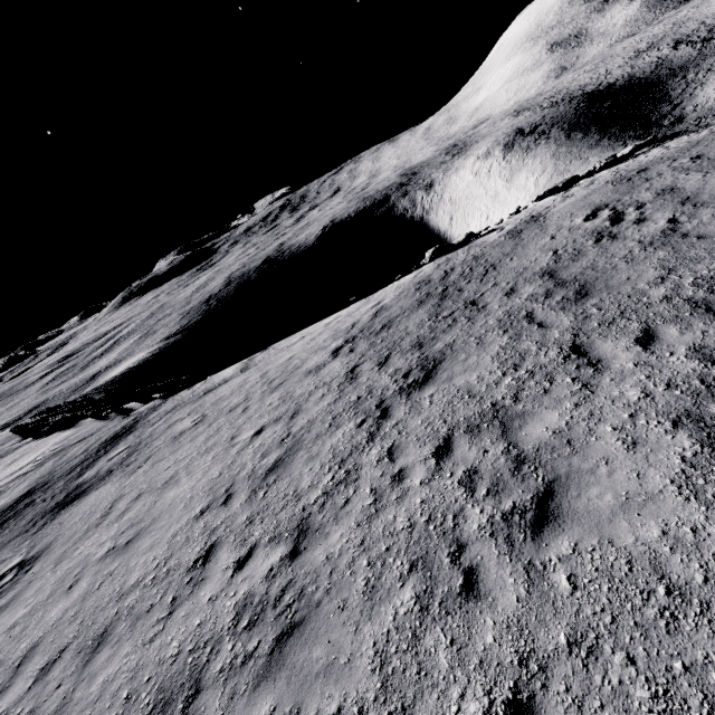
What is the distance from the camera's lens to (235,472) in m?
9.05

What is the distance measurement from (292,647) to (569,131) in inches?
3270

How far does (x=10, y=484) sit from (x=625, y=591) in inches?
964

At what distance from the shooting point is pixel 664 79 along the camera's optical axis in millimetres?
63031

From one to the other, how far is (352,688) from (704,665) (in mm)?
3411

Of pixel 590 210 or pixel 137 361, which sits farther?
pixel 137 361

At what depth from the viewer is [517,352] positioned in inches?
305

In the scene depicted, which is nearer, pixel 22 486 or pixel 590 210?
pixel 590 210

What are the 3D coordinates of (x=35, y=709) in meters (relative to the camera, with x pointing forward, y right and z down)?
(5.89, -5.31, 5.81)

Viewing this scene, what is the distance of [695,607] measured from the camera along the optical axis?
11.1 feet

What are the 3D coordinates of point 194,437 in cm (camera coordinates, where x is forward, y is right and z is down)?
(1199, -545, 268)

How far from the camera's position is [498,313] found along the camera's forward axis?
31.1 feet

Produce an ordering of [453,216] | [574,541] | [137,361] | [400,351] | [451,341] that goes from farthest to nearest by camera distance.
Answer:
[453,216] → [137,361] → [400,351] → [451,341] → [574,541]

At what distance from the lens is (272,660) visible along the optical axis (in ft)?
15.7

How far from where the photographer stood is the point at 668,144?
16.0 metres

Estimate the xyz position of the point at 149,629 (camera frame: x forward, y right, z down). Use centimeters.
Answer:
(617, -360, 470)

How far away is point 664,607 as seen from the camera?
347 centimetres

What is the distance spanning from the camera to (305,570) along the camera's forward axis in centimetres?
570

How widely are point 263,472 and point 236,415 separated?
13.1 ft

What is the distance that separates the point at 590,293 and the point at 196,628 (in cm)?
1024

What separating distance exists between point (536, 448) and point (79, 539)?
39.0 ft

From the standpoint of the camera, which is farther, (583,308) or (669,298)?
(583,308)

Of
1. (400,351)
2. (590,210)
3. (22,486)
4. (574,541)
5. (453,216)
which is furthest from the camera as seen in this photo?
(453,216)
